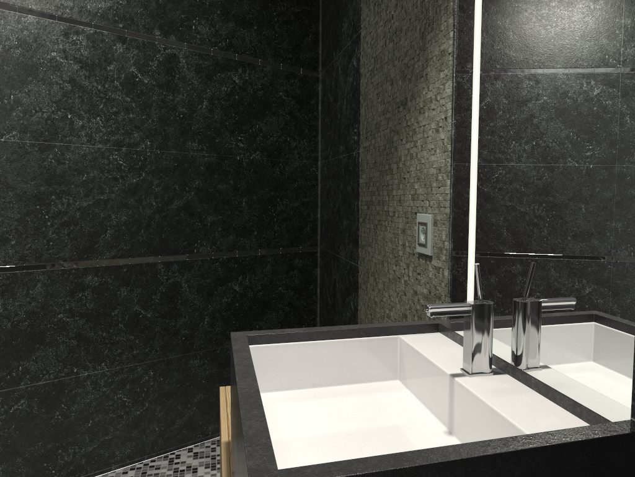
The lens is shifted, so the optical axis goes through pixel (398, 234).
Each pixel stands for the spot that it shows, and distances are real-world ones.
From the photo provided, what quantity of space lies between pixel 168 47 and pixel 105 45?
0.30 metres

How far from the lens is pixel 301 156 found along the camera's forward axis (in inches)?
136

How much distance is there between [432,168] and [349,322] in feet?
4.33

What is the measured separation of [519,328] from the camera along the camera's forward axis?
1.15 meters

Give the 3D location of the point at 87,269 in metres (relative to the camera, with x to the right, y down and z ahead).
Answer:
(-1.50, 0.17, 2.60)

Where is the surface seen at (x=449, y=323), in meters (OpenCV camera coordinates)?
(0.14, 0.25, 1.56)

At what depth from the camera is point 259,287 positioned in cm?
328

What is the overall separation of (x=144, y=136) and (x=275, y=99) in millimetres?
824

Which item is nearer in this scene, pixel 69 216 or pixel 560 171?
pixel 560 171

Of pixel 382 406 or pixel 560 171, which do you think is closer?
pixel 560 171

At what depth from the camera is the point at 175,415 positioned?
9.70 feet

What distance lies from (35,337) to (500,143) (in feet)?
7.74

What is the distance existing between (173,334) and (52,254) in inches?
28.5

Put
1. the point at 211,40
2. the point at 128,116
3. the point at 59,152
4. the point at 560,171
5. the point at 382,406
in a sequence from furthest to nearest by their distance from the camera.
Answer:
the point at 211,40
the point at 128,116
the point at 59,152
the point at 382,406
the point at 560,171

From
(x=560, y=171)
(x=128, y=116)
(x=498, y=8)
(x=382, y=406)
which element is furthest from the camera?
(x=128, y=116)

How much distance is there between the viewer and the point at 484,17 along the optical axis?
1.29 metres

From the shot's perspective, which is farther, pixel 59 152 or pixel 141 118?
pixel 141 118

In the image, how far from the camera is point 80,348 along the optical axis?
2.60 m

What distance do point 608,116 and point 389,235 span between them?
1328mm

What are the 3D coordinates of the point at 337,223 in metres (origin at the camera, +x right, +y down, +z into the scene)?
(-0.35, -0.06, 3.06)

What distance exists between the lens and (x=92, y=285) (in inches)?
103

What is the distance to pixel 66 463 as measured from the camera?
2591 millimetres

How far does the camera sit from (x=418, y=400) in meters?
1.37
